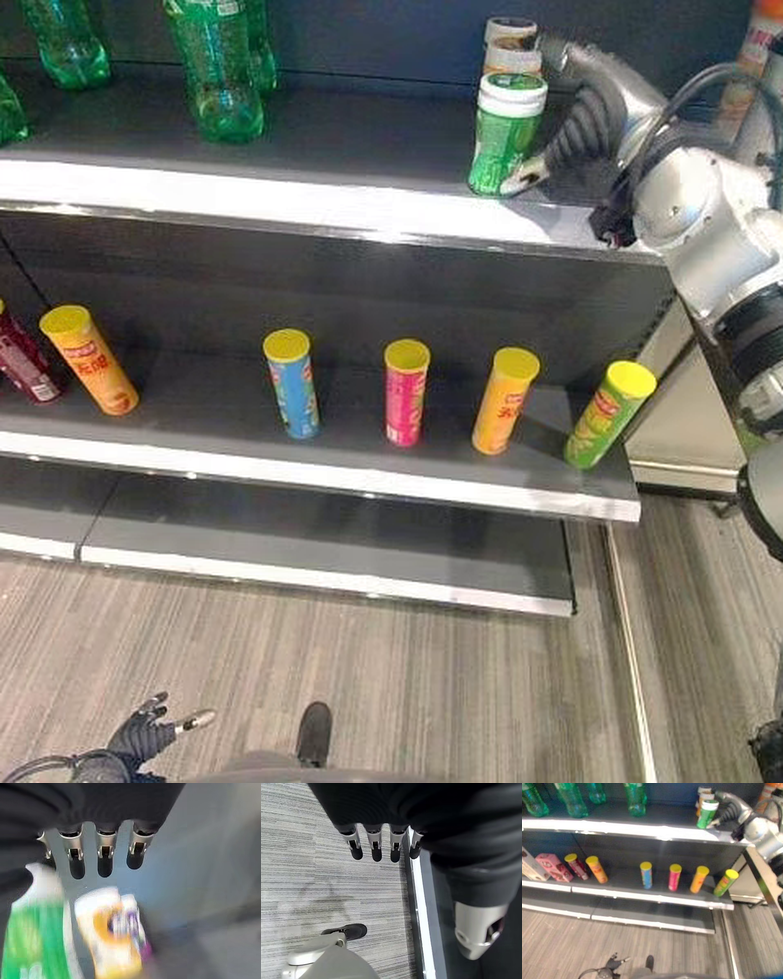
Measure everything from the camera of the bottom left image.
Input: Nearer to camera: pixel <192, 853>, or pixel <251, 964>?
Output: Pixel <251, 964>.
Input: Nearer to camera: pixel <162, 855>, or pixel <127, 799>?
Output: Pixel <127, 799>.
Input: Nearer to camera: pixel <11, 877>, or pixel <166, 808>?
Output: Pixel <11, 877>.
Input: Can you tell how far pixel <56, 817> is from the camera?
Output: ~6.3 centimetres.
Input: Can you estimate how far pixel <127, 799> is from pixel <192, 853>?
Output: ~27.3 centimetres.
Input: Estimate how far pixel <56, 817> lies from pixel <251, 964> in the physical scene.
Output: ~16.0 centimetres.
